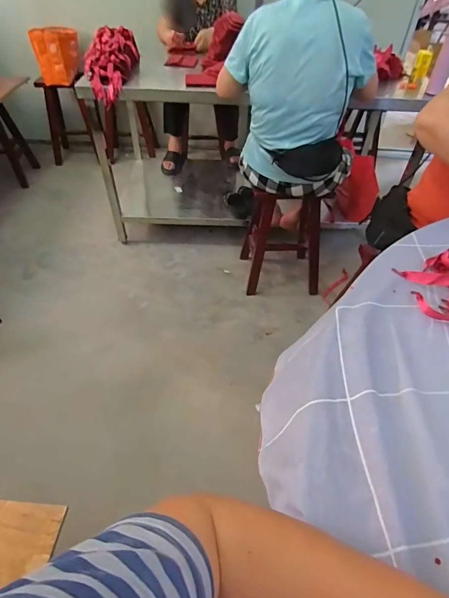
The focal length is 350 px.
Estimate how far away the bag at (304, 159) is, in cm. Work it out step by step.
Endpoints: (273, 162), (343, 149)
True size ≈ 26.2 cm
Size in pixels = √((343 − 273)² + (162 − 149)²) = 71 px
Distance from the camera = focal length × true size / size in pixels = 350 × 26.2 / 71 = 129.2 cm
